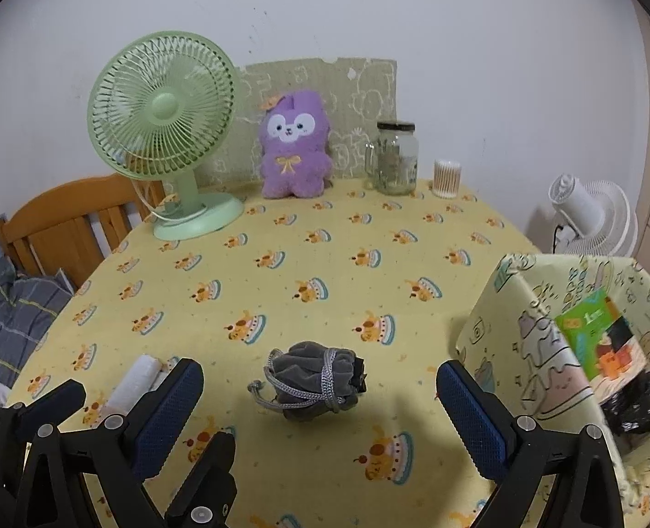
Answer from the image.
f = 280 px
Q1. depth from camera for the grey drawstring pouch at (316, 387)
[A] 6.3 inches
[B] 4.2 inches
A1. A

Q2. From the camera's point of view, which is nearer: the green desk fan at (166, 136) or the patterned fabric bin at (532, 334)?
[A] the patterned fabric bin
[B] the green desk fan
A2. A

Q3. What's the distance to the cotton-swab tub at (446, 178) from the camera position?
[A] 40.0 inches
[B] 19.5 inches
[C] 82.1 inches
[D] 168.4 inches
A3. B

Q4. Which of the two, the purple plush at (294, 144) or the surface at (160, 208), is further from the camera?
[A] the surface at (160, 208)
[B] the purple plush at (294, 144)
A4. A

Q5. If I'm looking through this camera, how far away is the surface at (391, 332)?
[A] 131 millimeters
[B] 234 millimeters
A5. B

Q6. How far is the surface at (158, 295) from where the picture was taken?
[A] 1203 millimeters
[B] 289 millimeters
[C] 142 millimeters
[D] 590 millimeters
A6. B

